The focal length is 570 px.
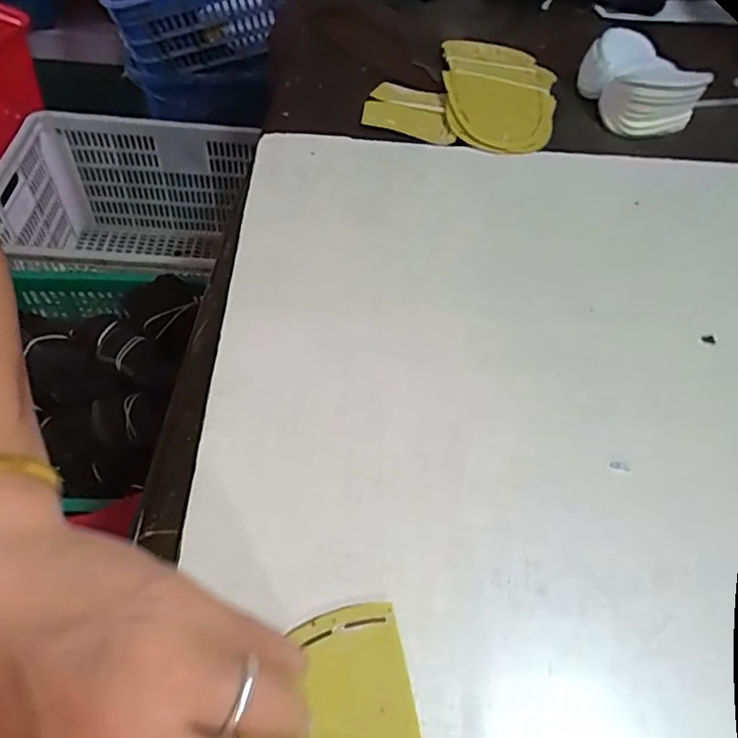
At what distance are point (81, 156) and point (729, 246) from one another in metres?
1.314

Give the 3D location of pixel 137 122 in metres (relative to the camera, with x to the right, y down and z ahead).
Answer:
(-0.508, -0.541, 1.252)

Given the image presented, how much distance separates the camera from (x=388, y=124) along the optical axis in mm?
488

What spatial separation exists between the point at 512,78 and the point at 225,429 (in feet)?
1.467

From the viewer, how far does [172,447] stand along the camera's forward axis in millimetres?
295

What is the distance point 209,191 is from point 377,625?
4.336ft

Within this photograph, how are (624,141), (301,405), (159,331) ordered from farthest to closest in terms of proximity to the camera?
(159,331) > (624,141) > (301,405)

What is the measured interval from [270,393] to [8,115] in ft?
5.856

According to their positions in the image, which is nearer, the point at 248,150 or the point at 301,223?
the point at 301,223

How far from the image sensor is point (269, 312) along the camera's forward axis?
0.355 meters

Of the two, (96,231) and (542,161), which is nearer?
(542,161)

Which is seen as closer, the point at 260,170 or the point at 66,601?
the point at 66,601

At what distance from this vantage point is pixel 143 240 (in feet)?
4.810

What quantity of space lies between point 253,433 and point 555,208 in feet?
1.033

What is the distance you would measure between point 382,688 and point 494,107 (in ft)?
1.701

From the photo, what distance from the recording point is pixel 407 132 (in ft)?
1.598

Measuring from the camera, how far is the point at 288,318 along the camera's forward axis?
35.5 centimetres

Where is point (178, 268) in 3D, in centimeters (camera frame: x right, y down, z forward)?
(-34.3, -18.2, 102.6)

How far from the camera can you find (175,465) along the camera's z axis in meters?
0.290

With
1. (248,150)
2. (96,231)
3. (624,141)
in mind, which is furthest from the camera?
(96,231)

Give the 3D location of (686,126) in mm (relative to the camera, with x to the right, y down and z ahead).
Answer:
(297, -227, 532)

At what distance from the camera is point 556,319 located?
360mm

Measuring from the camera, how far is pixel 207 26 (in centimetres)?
134.0
